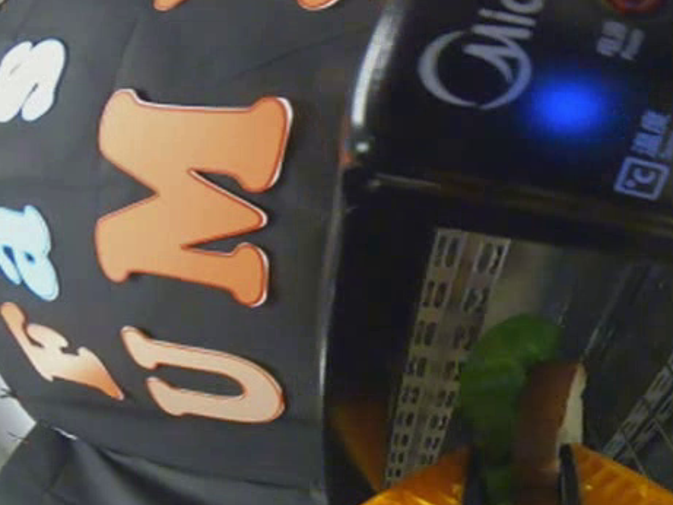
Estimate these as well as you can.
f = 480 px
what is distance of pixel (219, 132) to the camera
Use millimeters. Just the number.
604
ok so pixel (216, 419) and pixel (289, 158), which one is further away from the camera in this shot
pixel (216, 419)
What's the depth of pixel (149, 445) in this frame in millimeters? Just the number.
960
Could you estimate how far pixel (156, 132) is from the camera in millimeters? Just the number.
618
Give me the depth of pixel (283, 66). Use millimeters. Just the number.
558
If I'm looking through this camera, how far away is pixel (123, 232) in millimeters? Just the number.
703
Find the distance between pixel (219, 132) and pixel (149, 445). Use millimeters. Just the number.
796
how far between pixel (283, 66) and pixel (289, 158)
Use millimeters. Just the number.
134
